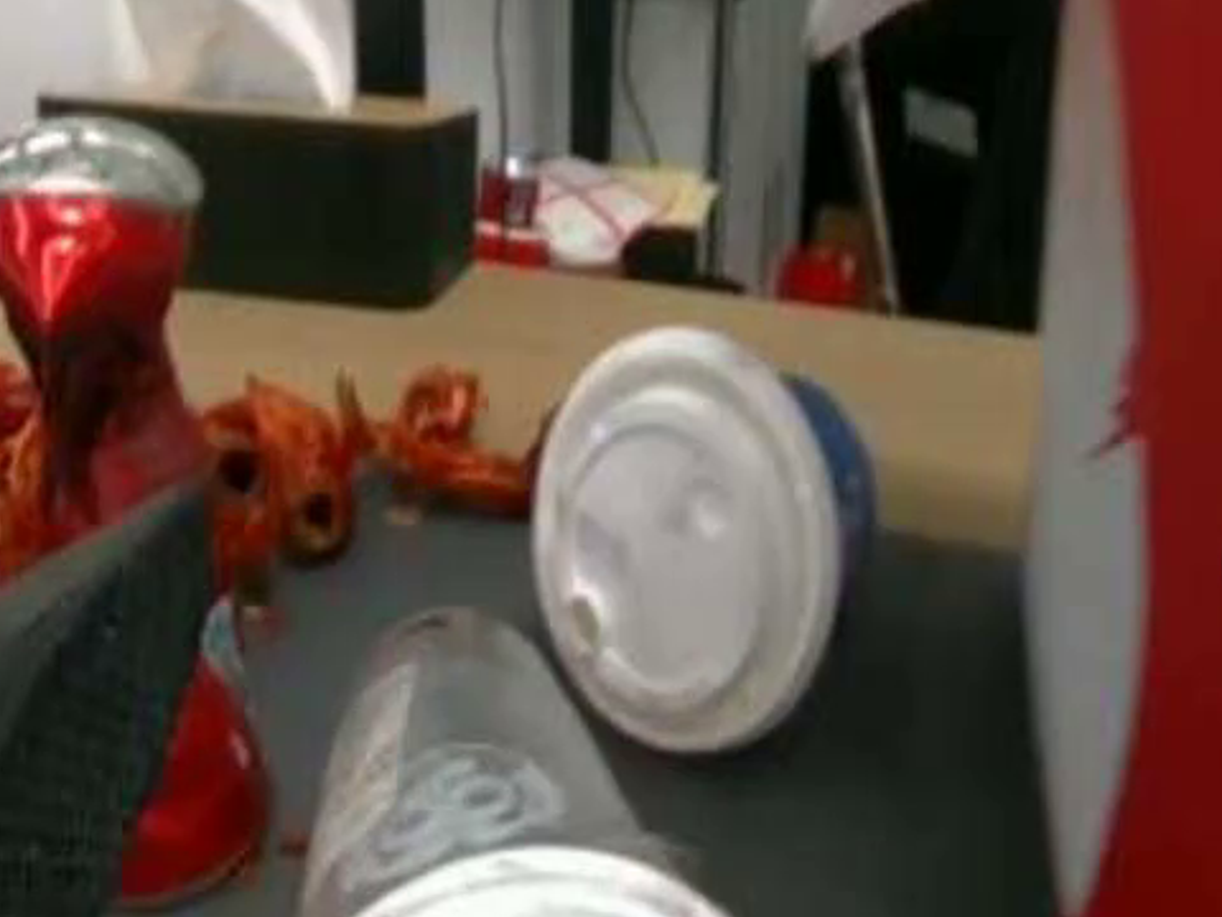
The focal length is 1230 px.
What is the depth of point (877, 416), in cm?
56.8
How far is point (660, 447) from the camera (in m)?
0.34
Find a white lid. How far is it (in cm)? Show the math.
Location: (683, 485)
Edges: (533, 540), (841, 540)
Span in the image = 841 − 533 = 308 px
True span ≈ 8.9 cm
Distance = focal length × true span ÷ span in the image = 1230 × 8.9 ÷ 308 = 35.5 cm
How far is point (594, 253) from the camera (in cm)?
115.6
